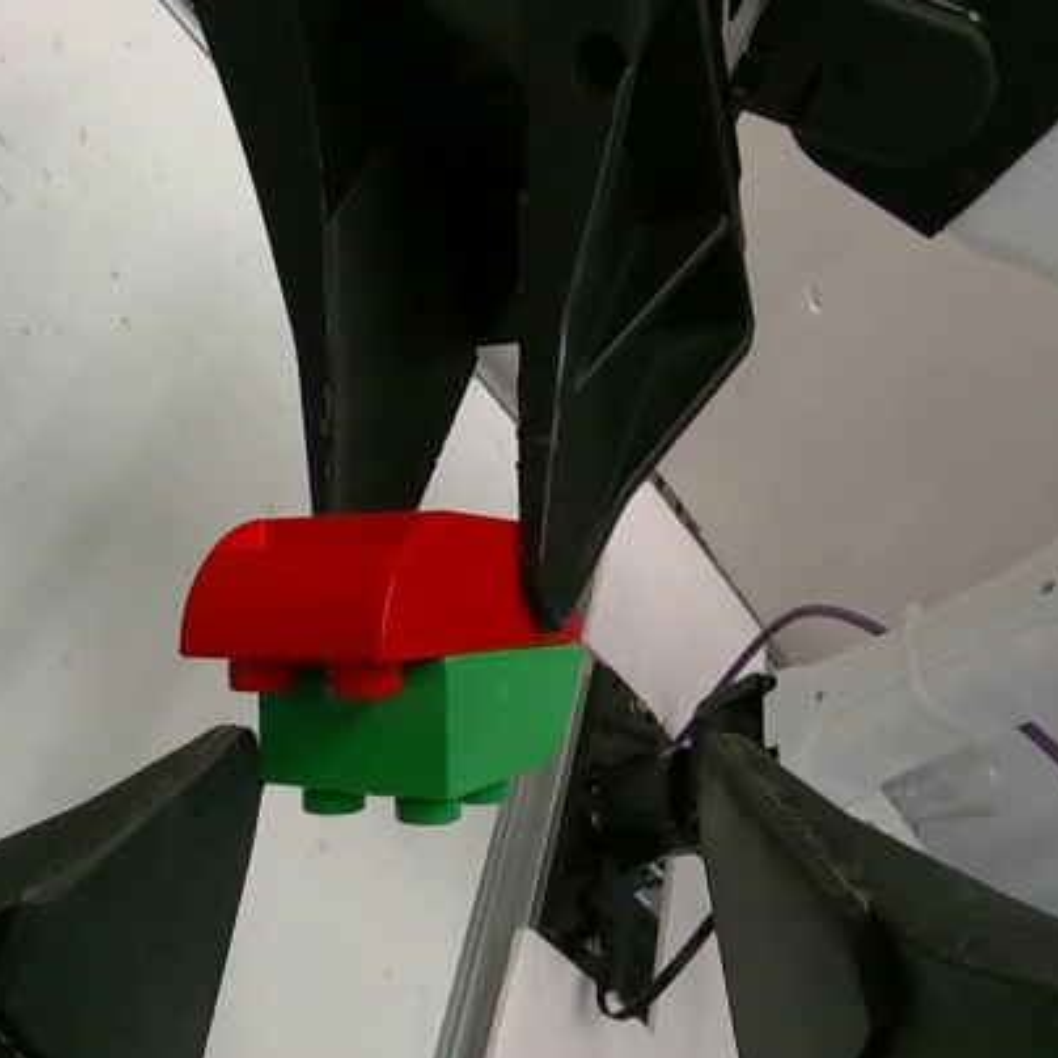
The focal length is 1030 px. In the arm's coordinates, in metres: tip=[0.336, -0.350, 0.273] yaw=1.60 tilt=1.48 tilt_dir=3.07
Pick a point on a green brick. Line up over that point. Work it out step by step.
Green brick: at (472, 721)
Spot straight below the gripper: (472, 754)
Gap right in the image ~ -0.010 m
Gap up in the image ~ -0.002 m
Image right, in the arm's axes = (cos(yaw), sin(yaw)) = (cos(1.60), sin(1.60)) = (-0.029, 1.000)
Image up, in the arm's axes = (-sin(yaw), cos(yaw)) = (-1.000, -0.029)
Move = gap right * image right + gap up * image up = -0.010 * (-0.029, 1.000) + (-0.002) * (-1.000, -0.029) = (0.002, -0.010) m
New position = tip + move = (0.336, -0.350) + (0.002, -0.010) = (0.338, -0.360) m
Distance to move = sqrt(0.002**2 + (-0.010)**2) = 0.010 m
Lined up before moving (within 0.02 m)? 0.010 < 0.02, so yes
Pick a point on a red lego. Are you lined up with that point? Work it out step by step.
Red lego: at (362, 595)
Spot straight below the gripper: (472, 754)
Gap right in the image ~ -0.034 m
Gap up in the image ~ 0.005 m
Image right, in the arm's axes = (cos(yaw), sin(yaw)) = (cos(1.60), sin(1.60)) = (-0.029, 1.000)
Image up, in the arm's axes = (-sin(yaw), cos(yaw)) = (-1.000, -0.029)
Move = gap right * image right + gap up * image up = -0.034 * (-0.029, 1.000) + 0.005 * (-1.000, -0.029) = (-0.004, -0.034) m
New position = tip + move = (0.336, -0.350) + (-0.004, -0.034) = (0.332, -0.384) m
Distance to move = sqrt((-0.004)**2 + (-0.034)**2) = 0.034 m
Lined up (within 0.02 m)? 0.034 >= 0.02, so no
